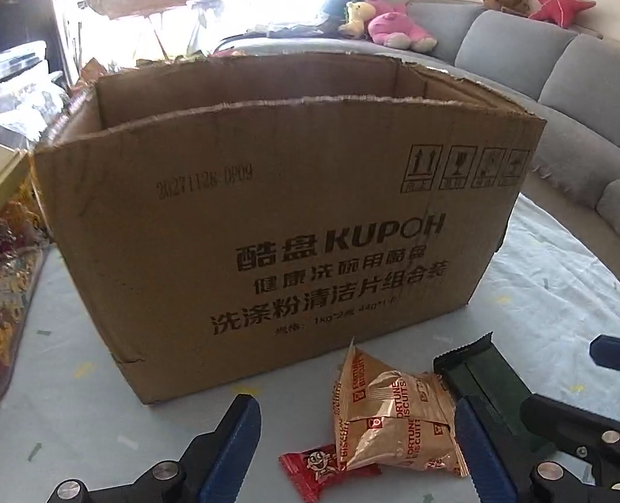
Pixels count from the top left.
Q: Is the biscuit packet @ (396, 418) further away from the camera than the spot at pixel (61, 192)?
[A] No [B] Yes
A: [B] Yes
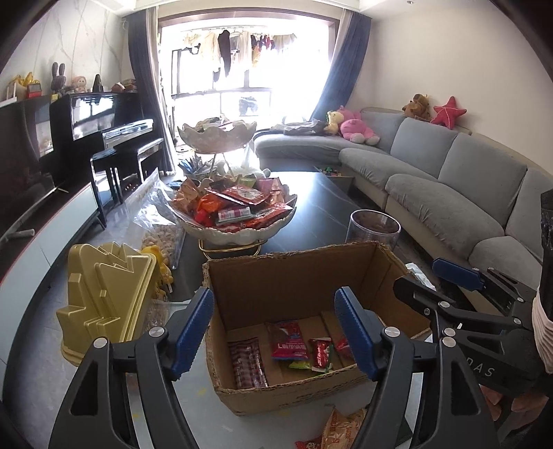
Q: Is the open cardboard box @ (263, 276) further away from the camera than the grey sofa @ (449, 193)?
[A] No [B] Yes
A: [A] No
